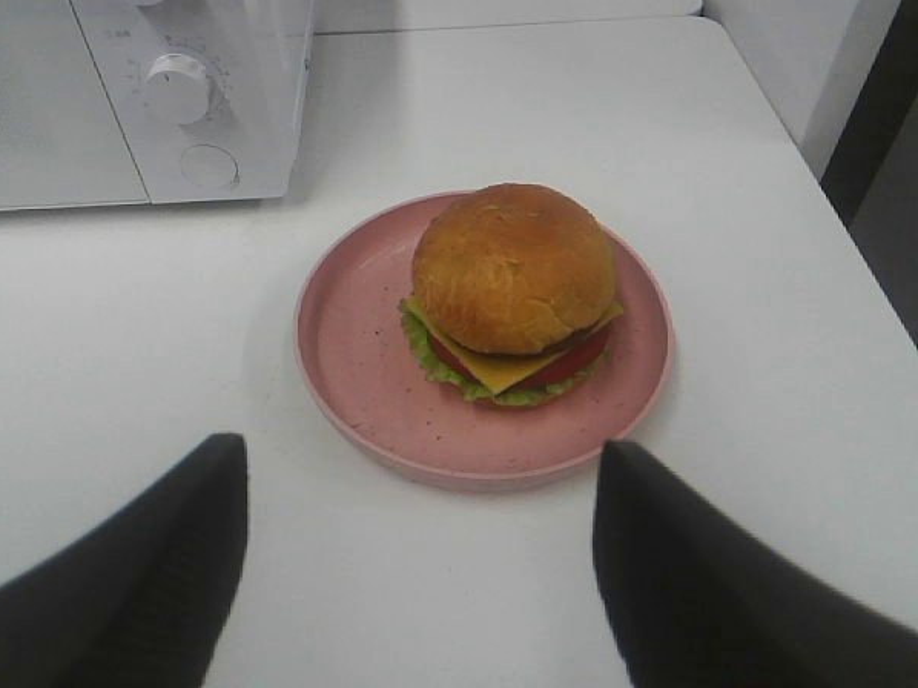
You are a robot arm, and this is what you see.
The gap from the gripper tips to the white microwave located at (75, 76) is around 409 millimetres.
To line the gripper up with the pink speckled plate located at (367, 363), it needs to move 32 millimetres left.
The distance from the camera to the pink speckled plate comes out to 428 millimetres.
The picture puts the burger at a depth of 346 millimetres.
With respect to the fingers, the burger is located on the right.
